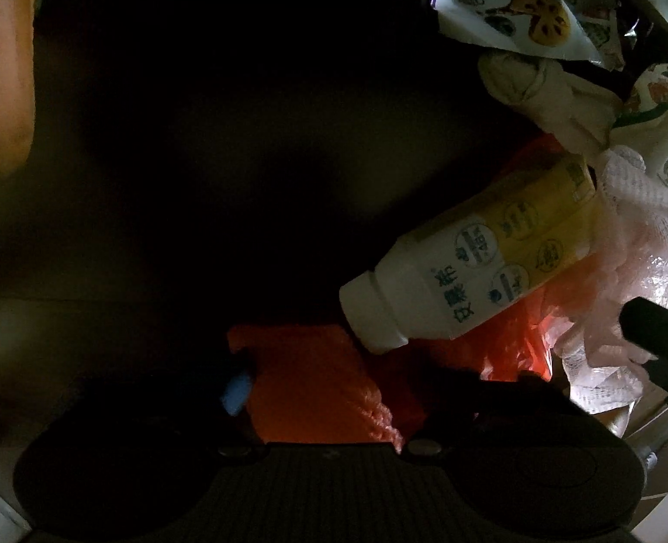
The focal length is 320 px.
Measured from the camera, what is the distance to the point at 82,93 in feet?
0.361

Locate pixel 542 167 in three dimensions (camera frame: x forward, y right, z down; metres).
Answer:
(0.121, 0.096, -0.048)

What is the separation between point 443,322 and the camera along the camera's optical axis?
132 mm

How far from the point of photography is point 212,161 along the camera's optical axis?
0.135 meters

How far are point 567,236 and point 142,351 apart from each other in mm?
233

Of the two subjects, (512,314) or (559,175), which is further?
(512,314)

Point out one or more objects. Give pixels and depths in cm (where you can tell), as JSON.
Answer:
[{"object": "orange bag", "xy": [316, 390]}, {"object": "bottle", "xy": [472, 264], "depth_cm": 12.3}]

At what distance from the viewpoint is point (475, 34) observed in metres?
0.107

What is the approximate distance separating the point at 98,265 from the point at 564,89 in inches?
10.40

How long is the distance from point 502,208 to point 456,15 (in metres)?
0.091

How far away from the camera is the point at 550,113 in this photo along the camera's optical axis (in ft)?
0.394

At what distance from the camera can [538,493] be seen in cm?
4.1

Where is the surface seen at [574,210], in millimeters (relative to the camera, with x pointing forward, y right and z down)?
(110, 104, -27)

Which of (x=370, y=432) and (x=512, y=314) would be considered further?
(x=512, y=314)

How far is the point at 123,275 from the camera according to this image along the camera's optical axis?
14.9 cm

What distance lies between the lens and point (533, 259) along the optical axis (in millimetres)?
119

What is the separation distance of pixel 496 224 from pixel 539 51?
0.094 m
